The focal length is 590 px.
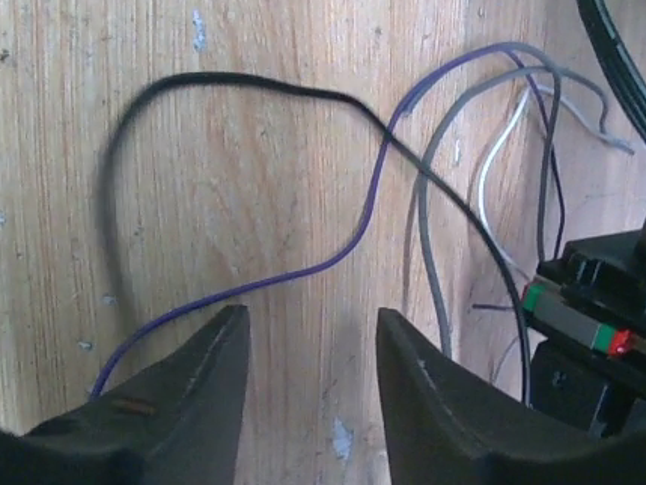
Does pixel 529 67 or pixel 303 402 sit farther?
pixel 529 67

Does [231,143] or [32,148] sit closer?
[32,148]

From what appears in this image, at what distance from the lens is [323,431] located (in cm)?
18.1

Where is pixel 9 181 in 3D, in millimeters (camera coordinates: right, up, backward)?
(-61, 12, -115)

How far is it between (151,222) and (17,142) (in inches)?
1.28

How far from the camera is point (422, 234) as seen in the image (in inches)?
7.90

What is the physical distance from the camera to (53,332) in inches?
4.89

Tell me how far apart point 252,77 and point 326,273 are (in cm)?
5.9

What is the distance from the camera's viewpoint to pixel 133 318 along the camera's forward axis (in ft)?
0.445

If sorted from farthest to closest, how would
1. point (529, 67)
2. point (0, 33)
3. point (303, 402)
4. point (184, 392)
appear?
point (529, 67) > point (303, 402) > point (0, 33) > point (184, 392)

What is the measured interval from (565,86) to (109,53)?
0.647 ft

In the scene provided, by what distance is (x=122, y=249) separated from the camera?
5.20 inches

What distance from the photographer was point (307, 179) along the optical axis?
165mm

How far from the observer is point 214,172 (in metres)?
0.145

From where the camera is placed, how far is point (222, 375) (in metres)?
0.114

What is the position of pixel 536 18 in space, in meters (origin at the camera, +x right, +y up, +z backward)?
(0.084, 0.088, -0.232)

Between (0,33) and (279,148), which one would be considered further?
(279,148)

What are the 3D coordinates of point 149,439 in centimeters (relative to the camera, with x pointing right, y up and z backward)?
(-2.1, -2.3, -7.0)

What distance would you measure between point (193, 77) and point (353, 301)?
0.270 feet

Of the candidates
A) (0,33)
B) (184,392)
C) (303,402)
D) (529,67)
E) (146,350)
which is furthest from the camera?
(529,67)

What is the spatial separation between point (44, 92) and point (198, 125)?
0.114 feet

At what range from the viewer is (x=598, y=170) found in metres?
0.282

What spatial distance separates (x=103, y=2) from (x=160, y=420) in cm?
8.9
